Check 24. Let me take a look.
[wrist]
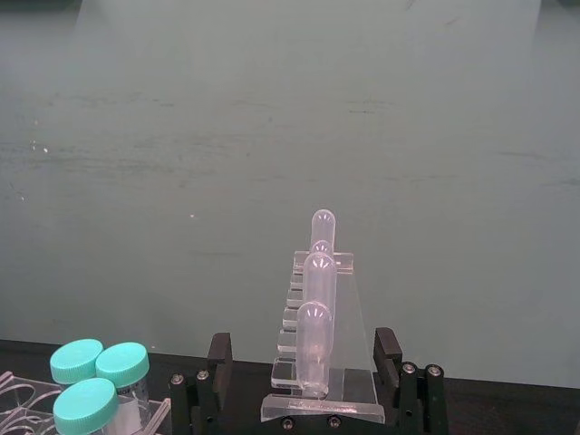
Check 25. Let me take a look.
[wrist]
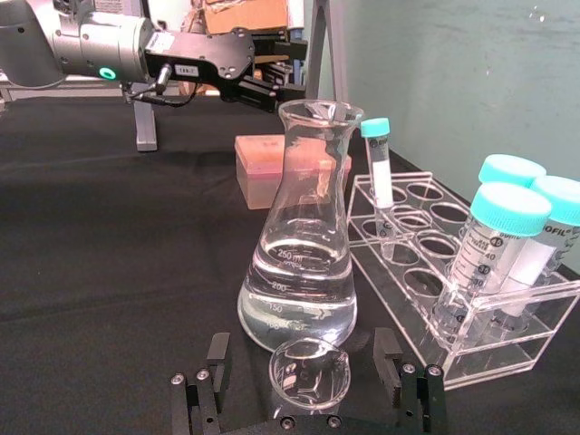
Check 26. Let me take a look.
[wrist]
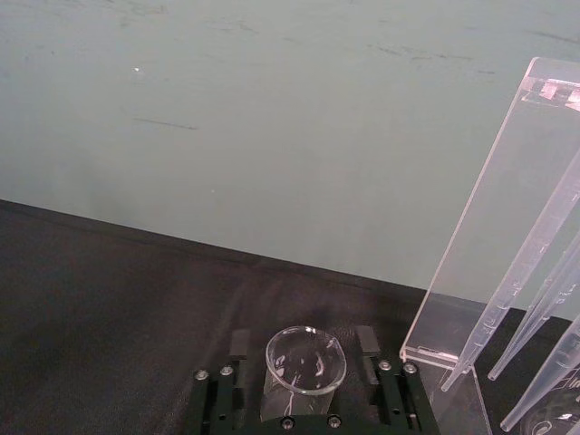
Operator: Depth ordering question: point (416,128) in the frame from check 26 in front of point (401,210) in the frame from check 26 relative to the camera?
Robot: Yep
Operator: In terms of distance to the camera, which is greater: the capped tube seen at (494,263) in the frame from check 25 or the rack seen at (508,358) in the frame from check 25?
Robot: The rack
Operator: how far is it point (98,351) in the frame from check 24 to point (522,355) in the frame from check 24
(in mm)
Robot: 891mm
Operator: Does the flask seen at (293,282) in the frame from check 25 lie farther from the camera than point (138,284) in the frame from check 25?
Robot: Nope
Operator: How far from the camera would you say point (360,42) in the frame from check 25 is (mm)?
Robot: 1262mm
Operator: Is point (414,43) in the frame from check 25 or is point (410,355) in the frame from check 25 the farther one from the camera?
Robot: Point (414,43) in the frame from check 25
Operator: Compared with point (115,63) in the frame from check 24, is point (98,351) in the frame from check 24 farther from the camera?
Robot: Nope
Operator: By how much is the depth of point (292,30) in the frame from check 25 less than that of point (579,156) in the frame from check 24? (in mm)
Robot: 144mm
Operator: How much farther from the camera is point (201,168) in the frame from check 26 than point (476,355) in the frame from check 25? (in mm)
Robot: 465mm
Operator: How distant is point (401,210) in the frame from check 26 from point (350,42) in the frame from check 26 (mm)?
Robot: 315mm
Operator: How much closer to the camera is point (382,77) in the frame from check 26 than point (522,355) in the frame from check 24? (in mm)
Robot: 245mm
